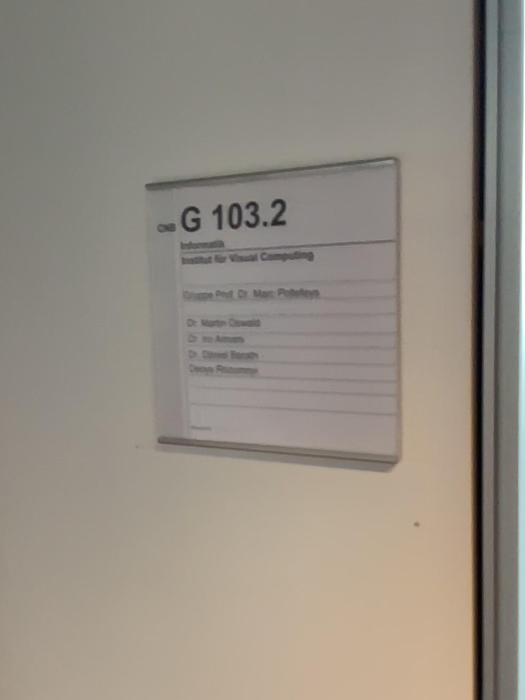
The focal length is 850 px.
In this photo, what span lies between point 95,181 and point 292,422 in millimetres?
269

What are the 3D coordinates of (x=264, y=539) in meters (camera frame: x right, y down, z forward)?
(0.00, 0.15, 0.68)

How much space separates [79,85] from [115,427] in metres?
0.29

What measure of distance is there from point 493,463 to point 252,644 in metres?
0.26

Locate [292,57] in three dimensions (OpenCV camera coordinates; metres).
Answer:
(0.02, -0.21, 0.63)

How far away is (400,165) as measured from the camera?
60 cm

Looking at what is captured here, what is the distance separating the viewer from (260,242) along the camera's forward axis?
2.15 ft

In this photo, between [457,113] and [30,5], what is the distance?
395 mm

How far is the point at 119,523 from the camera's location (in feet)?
2.47

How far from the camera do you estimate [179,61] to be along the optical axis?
0.68 meters

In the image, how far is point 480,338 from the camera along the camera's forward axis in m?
0.58

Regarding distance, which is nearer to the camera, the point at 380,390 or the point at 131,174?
the point at 380,390

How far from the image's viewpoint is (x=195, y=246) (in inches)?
26.9

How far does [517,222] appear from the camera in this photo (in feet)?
1.90

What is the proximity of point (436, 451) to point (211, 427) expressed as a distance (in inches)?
7.3

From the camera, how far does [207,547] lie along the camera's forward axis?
71 centimetres

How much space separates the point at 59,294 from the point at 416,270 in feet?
1.09

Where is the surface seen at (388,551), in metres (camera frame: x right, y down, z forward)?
(0.09, 0.15, 0.63)

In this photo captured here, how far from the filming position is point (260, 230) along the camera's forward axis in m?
0.66
